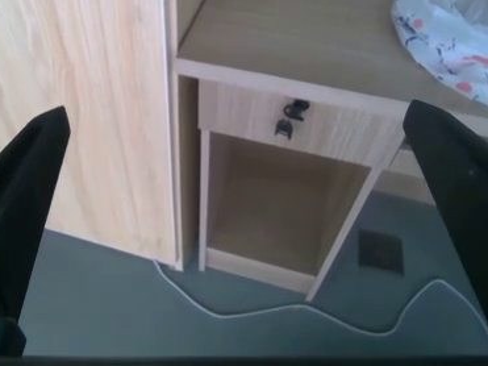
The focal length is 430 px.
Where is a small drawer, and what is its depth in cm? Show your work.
Position in the image: (354, 136)
Endpoints: (200, 102), (399, 146)
Size in the image = sqrt((399 - 200)^2 + (146 - 102)^2) = 204 px
Real size: about 28.6 cm
Distance = focal length * real size / size in the image = 430 * 28.6 / 204 = 60.3 cm
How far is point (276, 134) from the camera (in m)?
0.639
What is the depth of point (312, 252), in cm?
100.0
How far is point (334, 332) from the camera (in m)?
1.001
